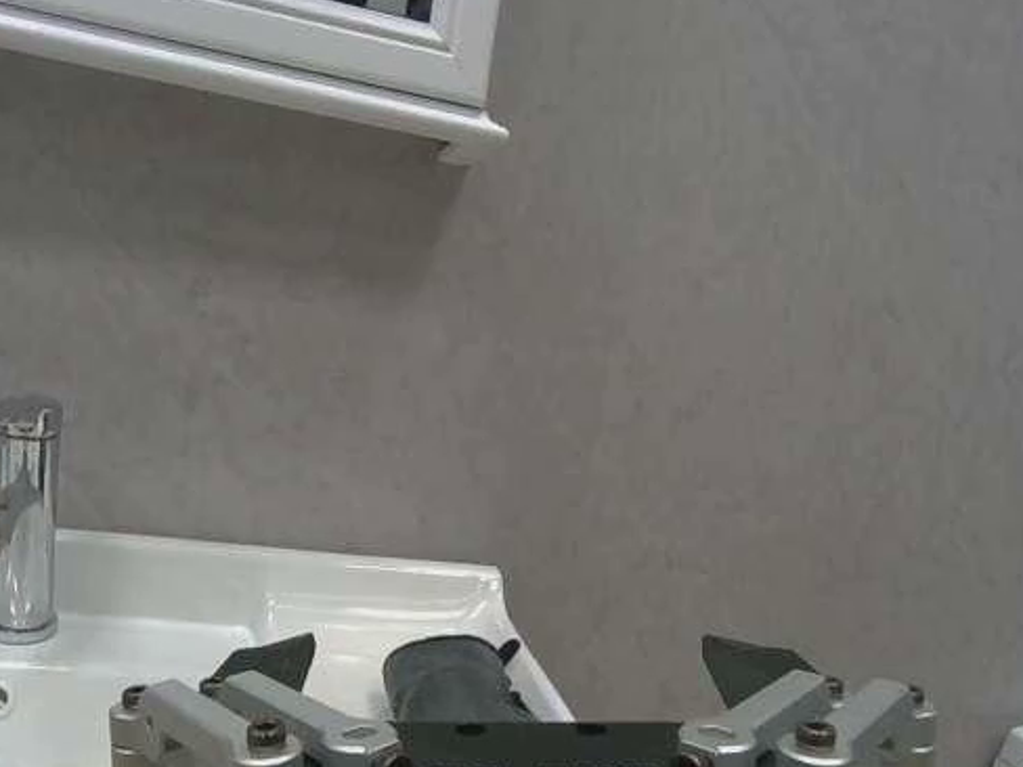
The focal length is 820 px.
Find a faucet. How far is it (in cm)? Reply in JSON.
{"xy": [7, 535], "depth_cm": 54.8}
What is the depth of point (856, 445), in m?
0.885
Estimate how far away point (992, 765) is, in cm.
101.5
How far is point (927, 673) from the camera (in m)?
0.969
